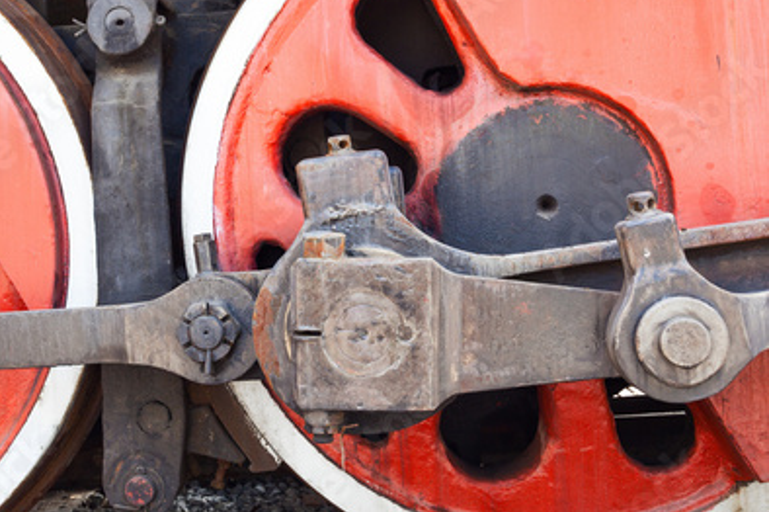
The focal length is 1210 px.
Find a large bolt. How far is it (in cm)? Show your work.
Position in the image: (682, 341)
Endpoints: (637, 325), (727, 356)
Size in pixels = √((727 − 637)² + (356 − 325)²) = 95 px
True size ≈ 15.5 cm
Depth = focal length × true size ÷ size in pixels = 1210 × 15.5 ÷ 95 = 197.4 cm
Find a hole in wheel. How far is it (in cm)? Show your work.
Position in the image: (340, 126)
Endpoints: (285, 137), (412, 153)
Size in pixels = √((412 − 285)² + (153 − 137)²) = 128 px
True size ≈ 27.9 cm
Depth = focal length × true size ÷ size in pixels = 1210 × 27.9 ÷ 128 = 263.7 cm
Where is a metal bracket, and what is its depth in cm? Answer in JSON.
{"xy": [135, 239], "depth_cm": 246.2}
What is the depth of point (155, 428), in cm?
246.5
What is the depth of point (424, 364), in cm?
197.2
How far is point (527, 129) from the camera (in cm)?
237.1
